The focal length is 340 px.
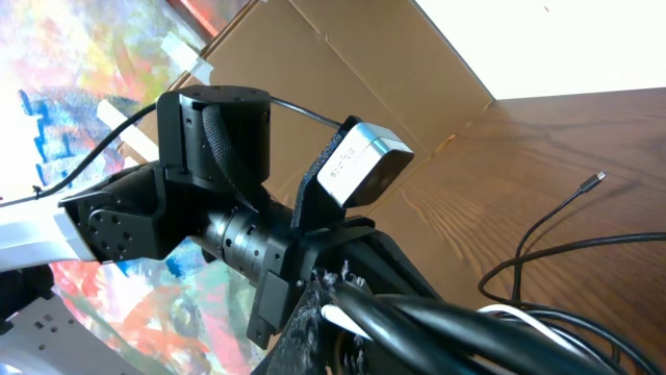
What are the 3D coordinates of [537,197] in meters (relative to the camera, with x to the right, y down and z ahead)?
(0.287, 0.016, 0.463)

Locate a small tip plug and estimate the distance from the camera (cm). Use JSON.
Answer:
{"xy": [595, 181], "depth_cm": 40.6}

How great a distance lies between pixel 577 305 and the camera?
30.8cm

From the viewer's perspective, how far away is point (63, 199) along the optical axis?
9.17 inches

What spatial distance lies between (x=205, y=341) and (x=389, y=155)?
1.08m

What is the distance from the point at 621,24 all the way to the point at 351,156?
1.582 feet

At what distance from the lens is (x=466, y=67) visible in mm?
856

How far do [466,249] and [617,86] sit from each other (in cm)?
34.1

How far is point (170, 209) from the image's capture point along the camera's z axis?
9.08 inches

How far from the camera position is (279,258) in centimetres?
16.7

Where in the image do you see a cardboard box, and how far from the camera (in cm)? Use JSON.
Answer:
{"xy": [343, 63], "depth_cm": 85.3}

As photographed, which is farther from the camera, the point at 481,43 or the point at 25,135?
the point at 25,135

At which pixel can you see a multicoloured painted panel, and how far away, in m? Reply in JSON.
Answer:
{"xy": [73, 73], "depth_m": 0.865}

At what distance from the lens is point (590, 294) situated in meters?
0.31

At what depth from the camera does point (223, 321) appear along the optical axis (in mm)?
1019

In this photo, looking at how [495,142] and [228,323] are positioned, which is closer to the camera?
[495,142]

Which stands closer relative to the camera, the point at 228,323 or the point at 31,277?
the point at 31,277

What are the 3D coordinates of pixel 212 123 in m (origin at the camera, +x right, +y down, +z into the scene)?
(-0.068, -0.036, 0.196)

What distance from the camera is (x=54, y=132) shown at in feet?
2.94

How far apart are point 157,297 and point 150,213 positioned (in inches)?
36.32
